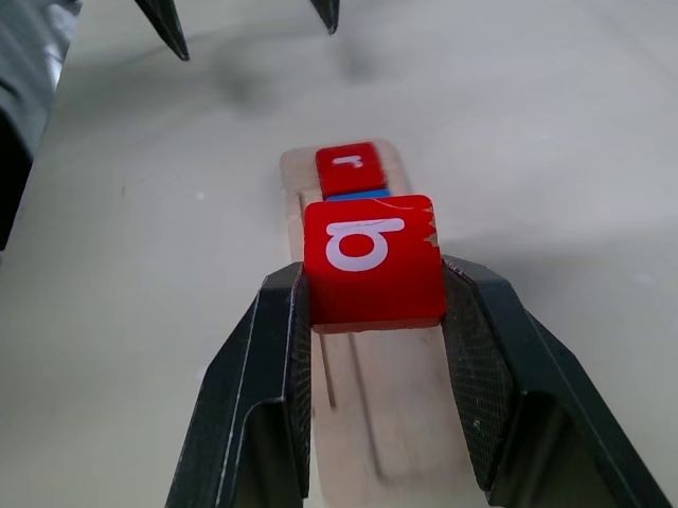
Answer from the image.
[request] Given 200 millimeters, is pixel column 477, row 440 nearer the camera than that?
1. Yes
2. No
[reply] 1
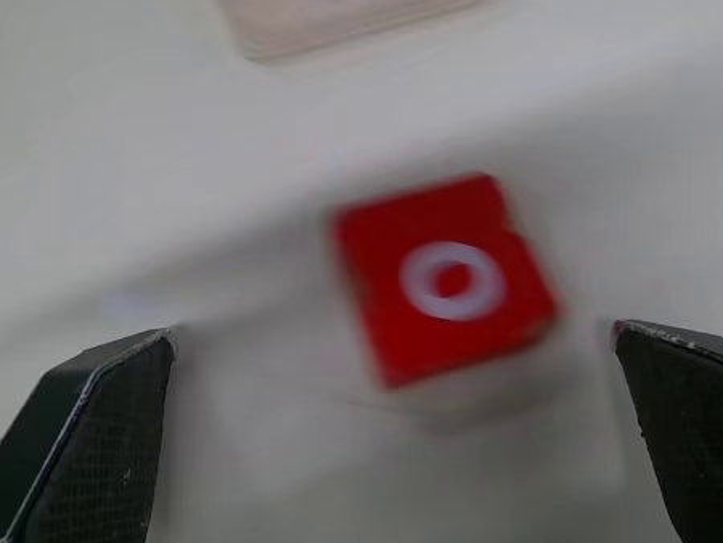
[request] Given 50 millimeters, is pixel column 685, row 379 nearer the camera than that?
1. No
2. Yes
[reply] 1
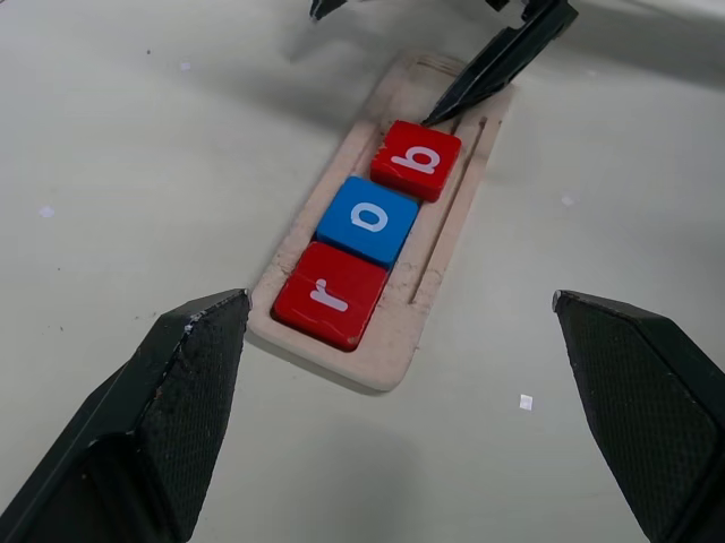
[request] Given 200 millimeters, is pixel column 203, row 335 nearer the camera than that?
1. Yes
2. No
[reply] 1
